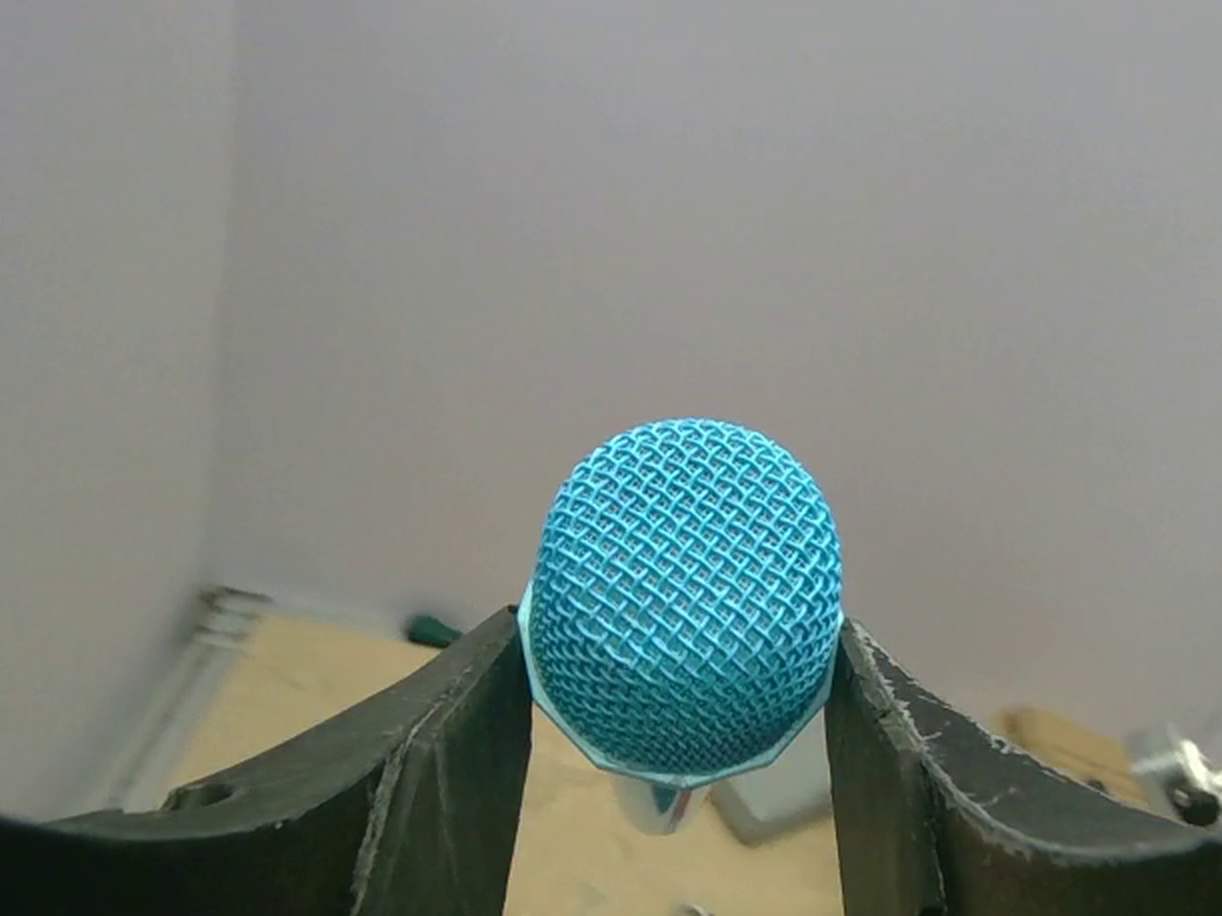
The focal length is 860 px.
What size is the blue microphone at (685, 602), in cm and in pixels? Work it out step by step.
Real size ≈ 4.8 cm
Edges: (548, 713), (821, 494)
Size in pixels = √((821 − 548)² + (713 − 494)²) = 350 px
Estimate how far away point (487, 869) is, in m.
0.113
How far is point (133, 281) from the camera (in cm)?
56.3
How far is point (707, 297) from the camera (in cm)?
74.0
